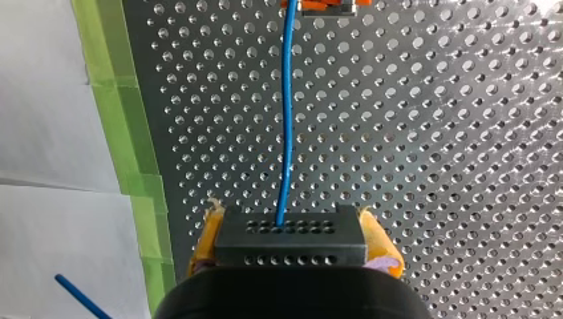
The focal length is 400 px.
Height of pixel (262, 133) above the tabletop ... 0.000 m
